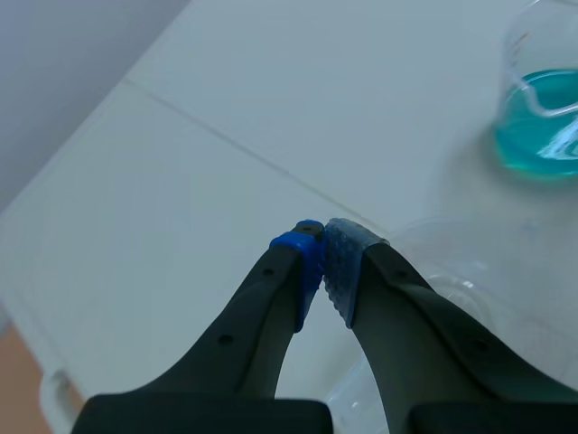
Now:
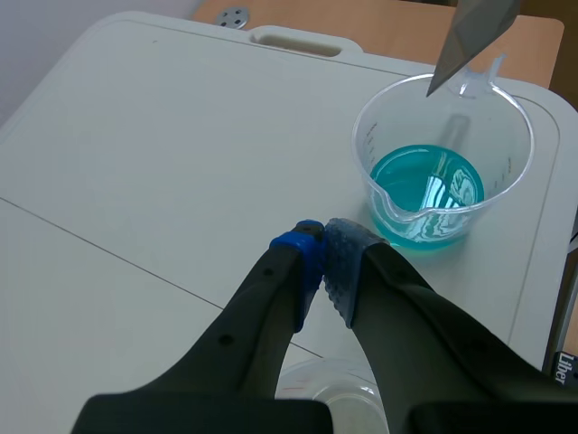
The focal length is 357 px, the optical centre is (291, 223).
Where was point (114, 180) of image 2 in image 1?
[236, 92]
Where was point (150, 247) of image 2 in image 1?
[263, 151]
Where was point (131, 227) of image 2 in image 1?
[248, 133]
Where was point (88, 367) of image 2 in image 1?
[202, 242]
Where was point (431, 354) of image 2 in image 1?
on the gripper
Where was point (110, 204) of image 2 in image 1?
[231, 113]
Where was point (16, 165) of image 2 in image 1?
[154, 74]
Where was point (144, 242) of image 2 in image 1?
[259, 147]
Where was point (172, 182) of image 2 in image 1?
[288, 97]
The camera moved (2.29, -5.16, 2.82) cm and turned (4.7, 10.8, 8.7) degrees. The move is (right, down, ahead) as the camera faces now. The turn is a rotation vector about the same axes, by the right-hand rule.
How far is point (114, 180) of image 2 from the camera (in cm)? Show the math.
Same point in image 1: (236, 92)
Lens distortion: small
Without the rotation = (236, 92) rotated by (-4.7, -10.8, -8.7) degrees = (149, 133)
Disparity in y = 133 - 180 = -47 px
Pixels from centre = 133 - 223 = -90 px
Depth = (focal length * move down - pixels from centre * move ahead) / disparity = (357 * (-5.16) - (-90) * 2.82) / (-47) = (-1842.12 - (-253.8)) / (-47) = -1588.32 / (-47) = 33.8 cm
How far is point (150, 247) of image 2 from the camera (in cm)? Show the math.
Same point in image 1: (263, 151)
Lens distortion: small
Without the rotation = (263, 151) rotated by (-4.7, -10.8, -8.7) degrees = (186, 189)
Disparity in y = 189 - 247 = -58 px
Pixels from centre = 189 - 223 = -34 px
Depth = (focal length * move down - pixels from centre * move ahead) / disparity = (357 * (-5.16) - (-34) * 2.82) / (-58) = (-1842.12 - (-95.88)) / (-58) = -1746.24 / (-58) = 30.1 cm
